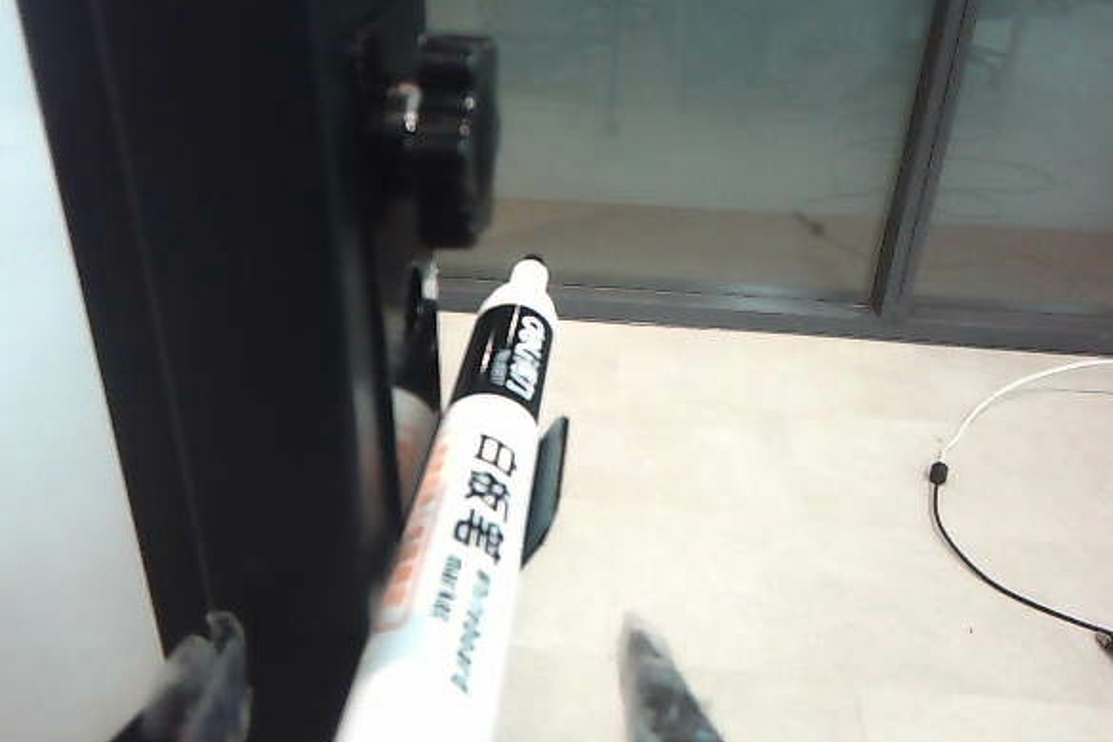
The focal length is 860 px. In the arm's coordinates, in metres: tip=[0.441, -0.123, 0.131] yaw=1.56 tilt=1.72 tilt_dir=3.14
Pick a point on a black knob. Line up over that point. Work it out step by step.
Black knob: pixel (441, 113)
Spot straight below the gripper: (433, 647)
Offset right in the image ≈ 0.000 m
Offset up in the image ≈ 0.006 m
Image right, in the arm's axes = (cos(yaw), sin(yaw)) = (cos(1.56), sin(1.56)) = (0.011, 1.000)
Image up, in the arm's axes = (-sin(yaw), cos(yaw)) = (-1.000, 0.011)
Move = offset right × image right + offset up × image up = 0.000 × (0.011, 1.000) + 0.006 × (-1.000, 0.011) = (-0.006, 0.000) m
Goal = tip + move = (0.441, -0.123) + (-0.006, 0.000) = (0.435, -0.123) m
Length of the move = √((-0.006)² + 0.000²) = 0.006 m
Lined up to begin with (within 0.02 m)? 0.006 < 0.02, so yes
